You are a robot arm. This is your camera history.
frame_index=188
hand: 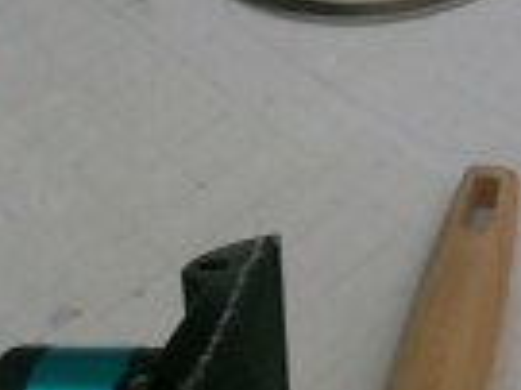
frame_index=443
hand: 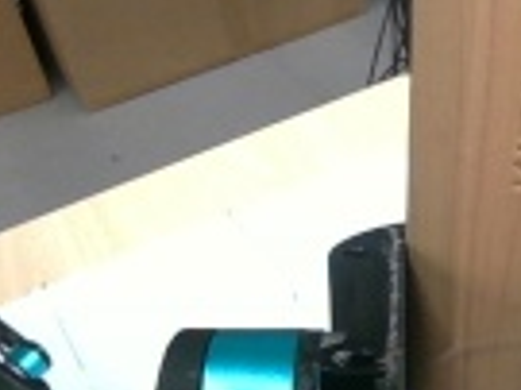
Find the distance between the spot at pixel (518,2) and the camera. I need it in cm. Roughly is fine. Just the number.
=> 8
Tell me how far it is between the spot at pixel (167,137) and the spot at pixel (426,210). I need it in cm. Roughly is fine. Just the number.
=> 185
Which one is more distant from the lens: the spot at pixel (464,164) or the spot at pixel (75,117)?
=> spot at pixel (75,117)
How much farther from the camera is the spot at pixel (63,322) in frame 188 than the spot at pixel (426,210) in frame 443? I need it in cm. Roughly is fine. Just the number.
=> 14
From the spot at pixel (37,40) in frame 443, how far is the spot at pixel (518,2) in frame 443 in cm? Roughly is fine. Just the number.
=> 217
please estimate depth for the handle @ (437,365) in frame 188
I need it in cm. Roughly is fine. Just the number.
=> 18
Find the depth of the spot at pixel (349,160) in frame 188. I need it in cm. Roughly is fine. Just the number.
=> 25
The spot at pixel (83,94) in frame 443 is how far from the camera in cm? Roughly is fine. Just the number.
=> 203
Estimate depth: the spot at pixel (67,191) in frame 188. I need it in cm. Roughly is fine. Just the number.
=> 27
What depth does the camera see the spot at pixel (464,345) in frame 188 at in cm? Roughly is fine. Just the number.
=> 18
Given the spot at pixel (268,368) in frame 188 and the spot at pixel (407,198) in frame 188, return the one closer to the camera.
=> spot at pixel (268,368) in frame 188
